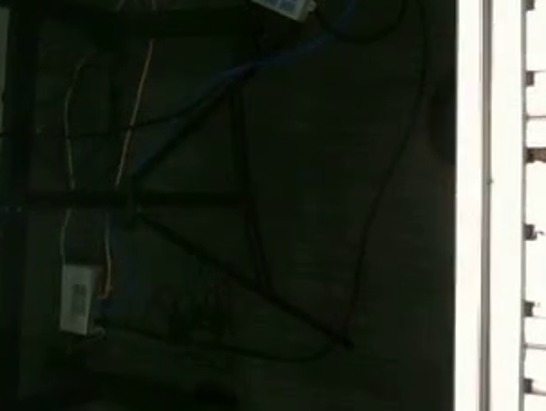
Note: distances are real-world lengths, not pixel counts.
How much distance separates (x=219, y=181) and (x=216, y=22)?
32.0 centimetres

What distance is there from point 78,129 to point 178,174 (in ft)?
1.03

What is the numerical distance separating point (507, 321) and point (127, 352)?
52.33 inches

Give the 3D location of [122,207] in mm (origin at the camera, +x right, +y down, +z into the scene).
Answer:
(-325, 3, 1585)

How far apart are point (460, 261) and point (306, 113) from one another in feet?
3.27

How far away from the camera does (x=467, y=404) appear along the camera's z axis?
0.35 m

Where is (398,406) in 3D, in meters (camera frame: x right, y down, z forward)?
(0.219, 0.348, 1.242)

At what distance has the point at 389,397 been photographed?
125.0cm

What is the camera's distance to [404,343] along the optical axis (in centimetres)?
123.7

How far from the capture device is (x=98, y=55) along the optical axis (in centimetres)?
162.5

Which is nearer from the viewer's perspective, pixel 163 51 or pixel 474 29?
pixel 474 29

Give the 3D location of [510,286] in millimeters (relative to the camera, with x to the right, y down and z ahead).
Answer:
(117, 40, 346)

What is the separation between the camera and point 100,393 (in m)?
1.62

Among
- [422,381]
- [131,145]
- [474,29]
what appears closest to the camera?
[474,29]

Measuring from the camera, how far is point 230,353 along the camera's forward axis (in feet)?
4.68

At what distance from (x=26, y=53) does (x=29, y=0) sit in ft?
0.39

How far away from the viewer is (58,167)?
66.91 inches

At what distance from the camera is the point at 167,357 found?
1.52m

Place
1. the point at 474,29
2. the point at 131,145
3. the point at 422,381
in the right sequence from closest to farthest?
1. the point at 474,29
2. the point at 422,381
3. the point at 131,145

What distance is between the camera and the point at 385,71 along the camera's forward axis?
4.086 ft

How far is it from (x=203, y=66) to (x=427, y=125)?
0.50 meters

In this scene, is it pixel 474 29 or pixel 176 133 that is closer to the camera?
pixel 474 29

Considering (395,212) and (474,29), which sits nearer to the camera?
(474,29)
